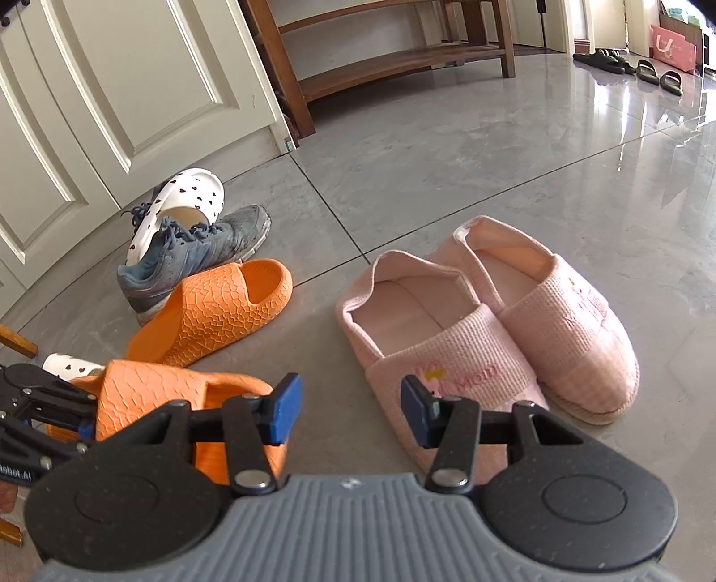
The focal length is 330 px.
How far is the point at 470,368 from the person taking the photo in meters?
0.213

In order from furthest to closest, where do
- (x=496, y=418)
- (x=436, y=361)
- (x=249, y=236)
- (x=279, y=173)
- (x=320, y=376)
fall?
(x=279, y=173) > (x=249, y=236) > (x=320, y=376) > (x=436, y=361) > (x=496, y=418)

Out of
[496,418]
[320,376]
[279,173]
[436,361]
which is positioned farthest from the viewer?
[279,173]

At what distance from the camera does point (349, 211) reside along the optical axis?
1.504 feet

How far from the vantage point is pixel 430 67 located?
0.936m

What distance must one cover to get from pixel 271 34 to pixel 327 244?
52.4 cm

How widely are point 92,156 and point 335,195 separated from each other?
531 mm

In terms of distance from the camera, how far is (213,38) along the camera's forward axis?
43.7 cm

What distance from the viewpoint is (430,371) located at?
222 millimetres

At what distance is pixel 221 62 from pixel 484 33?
803mm

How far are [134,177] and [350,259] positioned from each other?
1.758 feet

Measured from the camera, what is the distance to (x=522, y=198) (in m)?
0.392

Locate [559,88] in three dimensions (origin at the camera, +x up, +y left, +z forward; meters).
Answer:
(0.593, -0.562, 0.656)

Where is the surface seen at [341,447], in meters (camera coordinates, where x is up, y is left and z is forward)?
(-0.118, 0.012, 0.257)

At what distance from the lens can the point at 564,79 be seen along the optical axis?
2.349 feet

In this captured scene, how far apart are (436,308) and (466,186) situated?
237 mm

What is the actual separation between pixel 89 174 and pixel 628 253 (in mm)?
932

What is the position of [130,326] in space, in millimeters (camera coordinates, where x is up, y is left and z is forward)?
(-36, 352, 437)

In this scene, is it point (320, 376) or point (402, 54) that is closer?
point (320, 376)

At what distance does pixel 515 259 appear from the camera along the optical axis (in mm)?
294

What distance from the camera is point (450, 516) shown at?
46 mm

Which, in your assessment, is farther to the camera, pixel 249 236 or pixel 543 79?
pixel 543 79

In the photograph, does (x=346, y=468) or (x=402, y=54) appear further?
(x=402, y=54)
